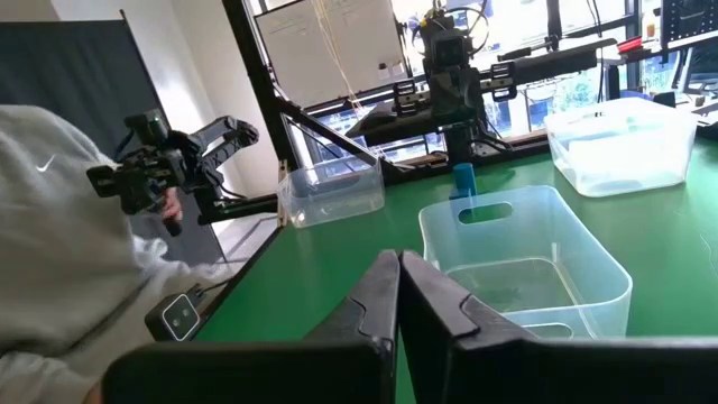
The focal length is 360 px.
Input: Which has more distance from the camera: the spot at (611, 171) or the spot at (613, 98)?
Output: The spot at (613, 98).
Input: Which has more distance from the camera: the spot at (156, 317) or the spot at (497, 351)?
Output: The spot at (156, 317).
Input: Which has more distance from the camera: the spot at (291, 126) or the spot at (509, 244)?
Output: The spot at (291, 126).
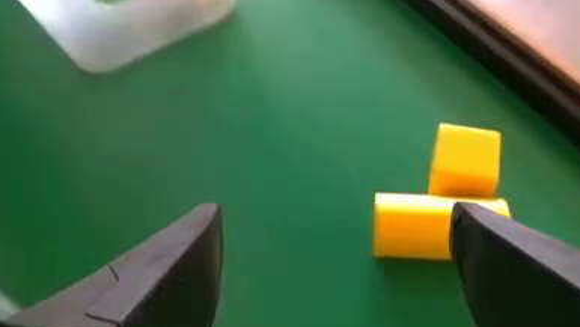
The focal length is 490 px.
Input: Which has more distance from the camera: the spot at (412, 128) or the spot at (231, 315)?
Output: The spot at (412, 128).
Input: Which has more distance from the camera: the spot at (522, 17) or the spot at (552, 205)?
Output: The spot at (522, 17).
Input: Which has more distance from the camera: the spot at (193, 199) or the spot at (511, 323)?
Output: The spot at (193, 199).
